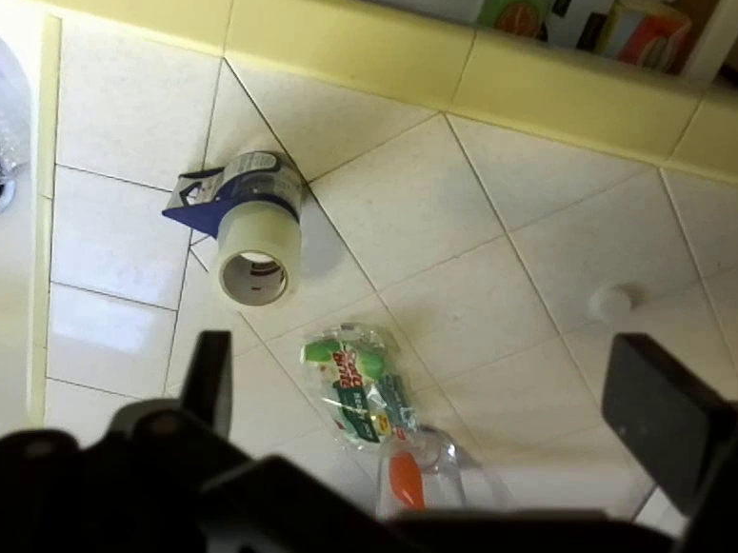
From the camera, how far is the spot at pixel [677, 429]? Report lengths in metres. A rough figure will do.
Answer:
0.14 metres, roughly.
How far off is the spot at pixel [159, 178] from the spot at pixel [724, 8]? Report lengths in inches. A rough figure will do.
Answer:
About 17 inches, straight-line.
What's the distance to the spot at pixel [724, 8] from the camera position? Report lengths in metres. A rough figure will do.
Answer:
The spot at pixel [724, 8] sits about 0.56 metres away.
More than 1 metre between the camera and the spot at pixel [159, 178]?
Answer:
No.
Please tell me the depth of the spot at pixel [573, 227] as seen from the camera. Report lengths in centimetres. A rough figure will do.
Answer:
Depth: 53 centimetres.
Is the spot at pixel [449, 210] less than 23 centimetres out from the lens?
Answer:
No.
